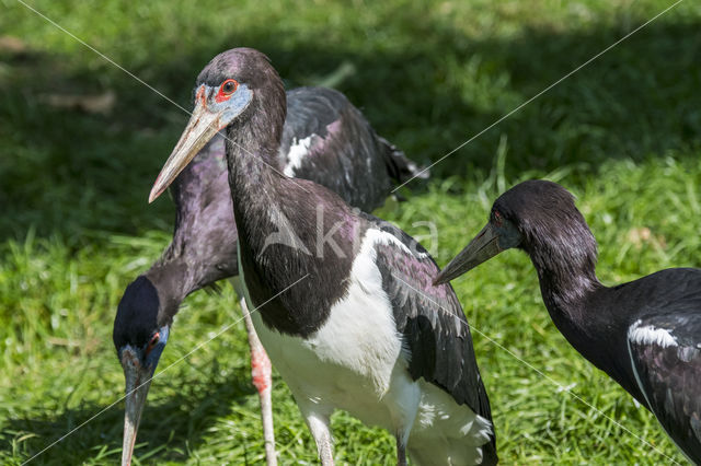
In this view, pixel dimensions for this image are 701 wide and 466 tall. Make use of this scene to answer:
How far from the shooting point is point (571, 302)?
21.1 ft

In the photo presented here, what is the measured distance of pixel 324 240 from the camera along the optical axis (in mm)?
6582

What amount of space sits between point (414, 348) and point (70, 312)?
3.96 meters

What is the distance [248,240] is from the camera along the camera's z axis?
658 cm

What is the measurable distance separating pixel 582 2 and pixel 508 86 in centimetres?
225

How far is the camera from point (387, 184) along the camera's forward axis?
30.8 ft

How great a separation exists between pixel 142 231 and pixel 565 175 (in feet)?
7.79

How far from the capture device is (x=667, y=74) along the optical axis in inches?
522

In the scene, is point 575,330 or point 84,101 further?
point 84,101

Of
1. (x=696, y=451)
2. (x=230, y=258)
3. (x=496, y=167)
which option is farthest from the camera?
(x=496, y=167)

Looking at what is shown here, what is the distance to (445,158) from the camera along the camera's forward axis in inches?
480

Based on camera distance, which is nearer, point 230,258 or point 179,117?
point 230,258

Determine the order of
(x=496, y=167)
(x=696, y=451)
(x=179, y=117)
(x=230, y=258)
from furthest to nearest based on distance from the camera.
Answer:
(x=179, y=117) > (x=496, y=167) > (x=230, y=258) > (x=696, y=451)

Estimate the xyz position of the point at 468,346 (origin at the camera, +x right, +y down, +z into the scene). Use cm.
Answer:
(42, 40, 734)

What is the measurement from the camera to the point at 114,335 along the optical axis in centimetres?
732

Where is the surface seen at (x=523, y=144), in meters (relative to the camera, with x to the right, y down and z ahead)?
(1.01, -0.51, 11.98)

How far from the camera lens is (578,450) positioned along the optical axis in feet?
26.6

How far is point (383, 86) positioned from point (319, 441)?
275 inches

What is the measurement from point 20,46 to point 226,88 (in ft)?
31.4

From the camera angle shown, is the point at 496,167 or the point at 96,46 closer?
the point at 496,167

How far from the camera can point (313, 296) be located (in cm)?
654

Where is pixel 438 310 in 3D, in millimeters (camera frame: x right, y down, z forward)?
(304, 266, 7098)

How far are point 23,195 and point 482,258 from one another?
20.3ft
